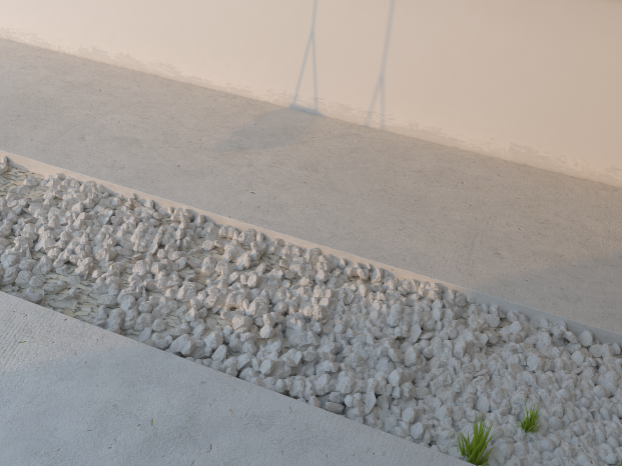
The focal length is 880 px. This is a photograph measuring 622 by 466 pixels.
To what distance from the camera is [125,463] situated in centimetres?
189

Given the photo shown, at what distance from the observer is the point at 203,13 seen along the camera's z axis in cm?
398

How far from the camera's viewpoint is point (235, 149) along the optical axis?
3.55 metres

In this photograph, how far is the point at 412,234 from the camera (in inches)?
121

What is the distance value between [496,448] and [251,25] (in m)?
2.37

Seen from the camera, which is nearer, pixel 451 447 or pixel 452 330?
pixel 451 447

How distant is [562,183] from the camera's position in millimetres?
3554

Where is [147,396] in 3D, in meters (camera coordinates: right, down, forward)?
(-0.39, 0.39, 2.09)

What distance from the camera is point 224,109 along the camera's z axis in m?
3.92

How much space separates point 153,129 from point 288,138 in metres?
0.56

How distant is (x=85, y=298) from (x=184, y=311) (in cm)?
31

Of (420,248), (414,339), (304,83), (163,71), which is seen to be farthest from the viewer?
(163,71)

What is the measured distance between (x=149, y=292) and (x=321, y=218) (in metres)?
0.71

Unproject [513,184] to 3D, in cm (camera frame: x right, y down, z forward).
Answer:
(79, -19, 350)

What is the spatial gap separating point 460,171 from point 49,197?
5.23 ft

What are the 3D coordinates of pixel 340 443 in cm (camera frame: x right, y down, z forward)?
(7, 48, 202)

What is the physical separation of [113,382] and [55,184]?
130 cm

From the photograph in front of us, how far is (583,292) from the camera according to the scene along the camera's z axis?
2835 mm

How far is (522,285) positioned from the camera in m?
2.84

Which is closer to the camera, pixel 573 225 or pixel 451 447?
pixel 451 447

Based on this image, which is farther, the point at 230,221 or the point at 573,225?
the point at 573,225

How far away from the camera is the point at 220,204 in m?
3.12

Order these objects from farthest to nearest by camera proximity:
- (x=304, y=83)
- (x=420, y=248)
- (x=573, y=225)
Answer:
1. (x=304, y=83)
2. (x=573, y=225)
3. (x=420, y=248)
